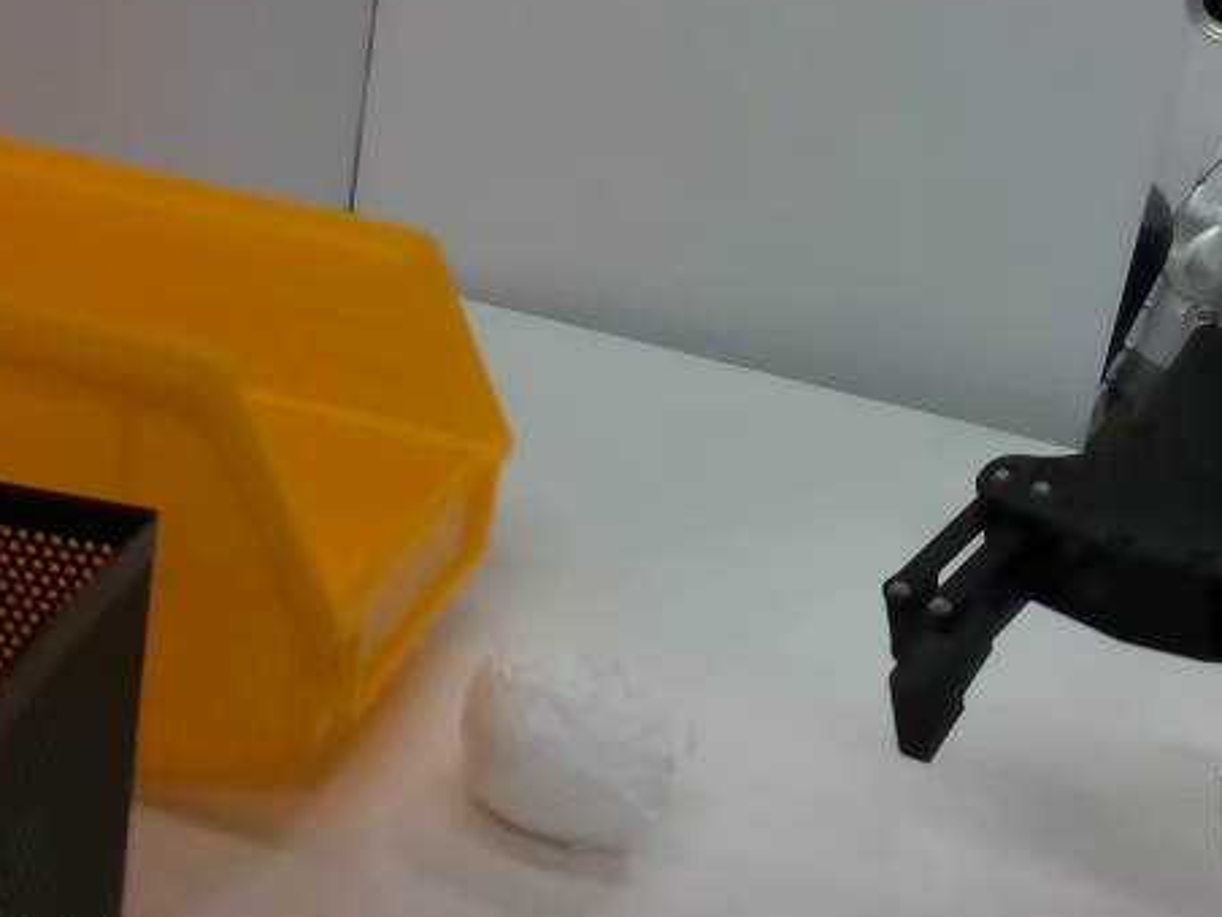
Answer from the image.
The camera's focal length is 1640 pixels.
> Can I get the width of the paper ball in centimeters? Format: JSON
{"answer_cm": 5.7}
> Where along the depth axis is the paper ball, counting from the camera in centimeters? Format: JSON
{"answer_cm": 42.2}
> What's the depth to the trash can in centimeters? Format: JSON
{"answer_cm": 38.5}
